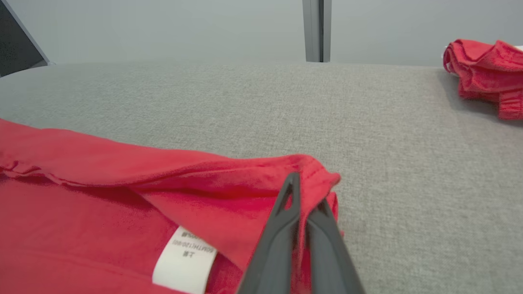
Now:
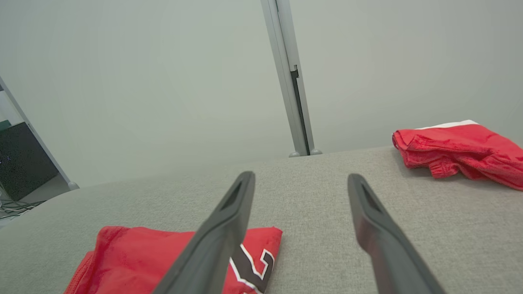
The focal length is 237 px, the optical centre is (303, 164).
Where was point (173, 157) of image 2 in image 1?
[160, 45]
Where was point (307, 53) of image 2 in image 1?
out of view
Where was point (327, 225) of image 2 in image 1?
[326, 158]
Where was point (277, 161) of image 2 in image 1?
[277, 62]
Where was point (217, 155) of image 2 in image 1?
[211, 51]
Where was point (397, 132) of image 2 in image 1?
[457, 43]
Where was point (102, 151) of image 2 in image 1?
[78, 27]
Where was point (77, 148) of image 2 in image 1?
[51, 20]
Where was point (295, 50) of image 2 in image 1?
out of view
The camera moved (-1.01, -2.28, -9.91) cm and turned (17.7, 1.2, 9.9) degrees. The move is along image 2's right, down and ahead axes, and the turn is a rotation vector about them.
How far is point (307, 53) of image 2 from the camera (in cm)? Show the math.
Same point in image 1: out of view, so can't triangulate
Estimated depth: about 64.3 cm
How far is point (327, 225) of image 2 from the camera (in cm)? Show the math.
Same point in image 1: (326, 158)
Lens distortion: small
Without the rotation = (326, 158) rotated by (-17.7, -1.2, -9.9) degrees = (327, 229)
Disparity in y = 229 - 225 = 4 px, too small to triangulate
Estimated depth: about 27.0 cm
